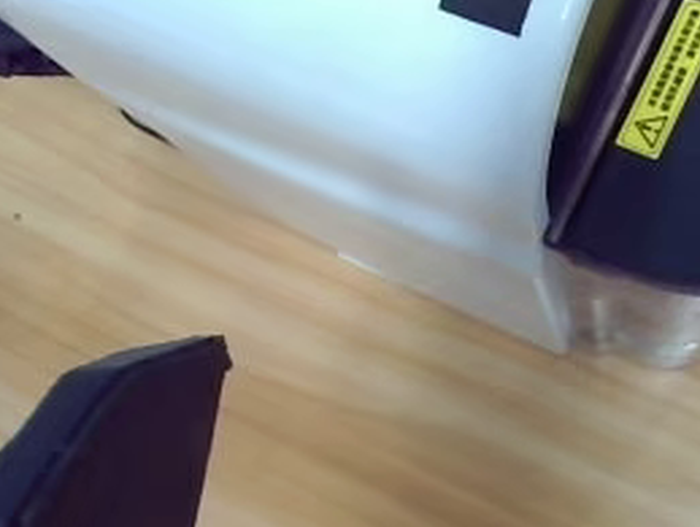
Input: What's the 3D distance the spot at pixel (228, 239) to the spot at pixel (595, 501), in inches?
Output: 8.8 in
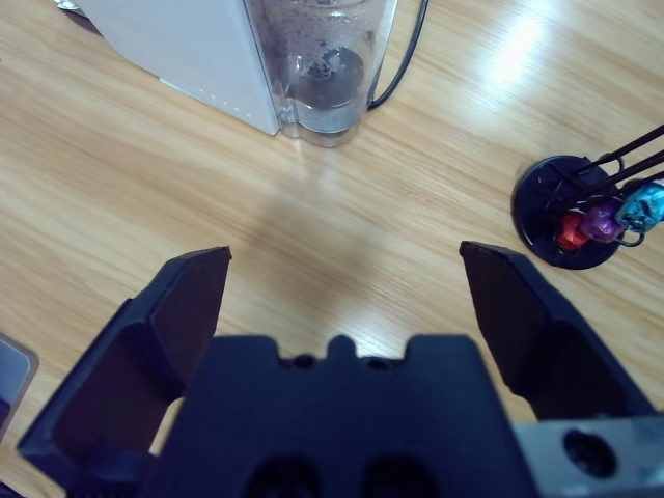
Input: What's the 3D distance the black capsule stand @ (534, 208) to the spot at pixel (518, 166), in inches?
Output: 1.8 in
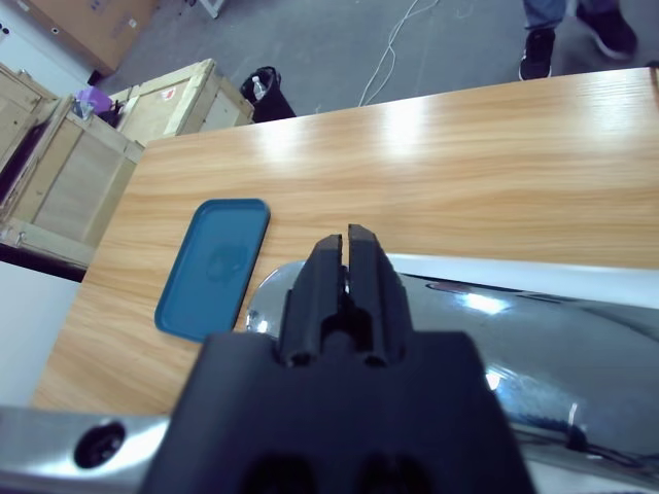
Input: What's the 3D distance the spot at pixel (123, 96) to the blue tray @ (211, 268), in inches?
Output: 54.2 in
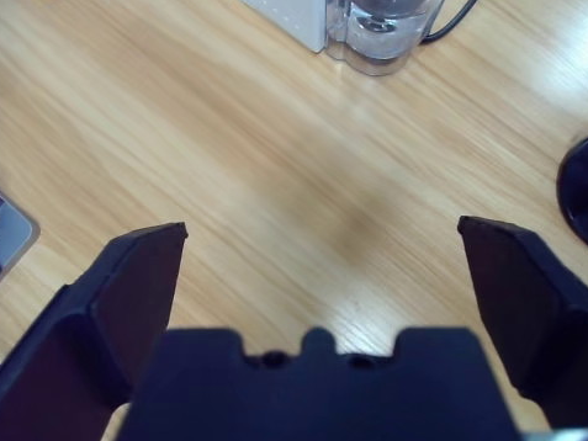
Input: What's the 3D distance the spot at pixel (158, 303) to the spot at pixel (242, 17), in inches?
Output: 12.5 in
